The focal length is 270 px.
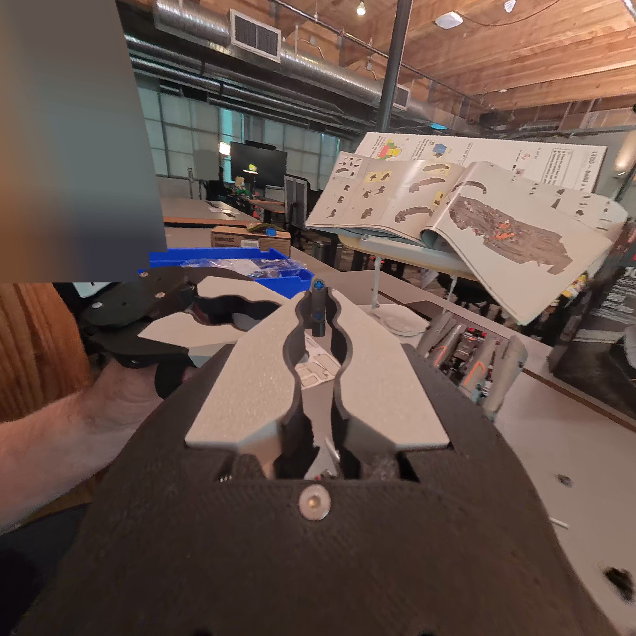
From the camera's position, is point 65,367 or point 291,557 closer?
point 291,557

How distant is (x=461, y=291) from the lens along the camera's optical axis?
1.98 meters

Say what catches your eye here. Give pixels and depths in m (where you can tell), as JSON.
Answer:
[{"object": "instruction booklet", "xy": [447, 206], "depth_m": 0.427}, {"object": "blue bin", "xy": [240, 265]}]

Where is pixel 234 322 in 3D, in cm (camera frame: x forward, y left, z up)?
(20.5, 6.4, -0.3)

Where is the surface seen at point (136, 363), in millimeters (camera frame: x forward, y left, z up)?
(155, 105, -26)

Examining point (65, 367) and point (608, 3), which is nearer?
point (65, 367)

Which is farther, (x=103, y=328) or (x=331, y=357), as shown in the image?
(x=331, y=357)

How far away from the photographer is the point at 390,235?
50.1 cm

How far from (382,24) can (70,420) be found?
5988 millimetres

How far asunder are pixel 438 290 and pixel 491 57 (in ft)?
13.17

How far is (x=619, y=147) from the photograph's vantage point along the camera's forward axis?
15.328ft

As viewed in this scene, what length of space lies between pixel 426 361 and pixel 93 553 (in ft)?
0.29

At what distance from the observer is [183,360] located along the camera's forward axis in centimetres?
15.1

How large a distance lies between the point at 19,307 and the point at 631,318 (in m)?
0.96

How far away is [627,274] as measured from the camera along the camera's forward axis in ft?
1.26

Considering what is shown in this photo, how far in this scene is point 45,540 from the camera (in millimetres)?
336

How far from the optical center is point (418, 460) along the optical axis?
60 millimetres

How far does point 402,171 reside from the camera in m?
0.53
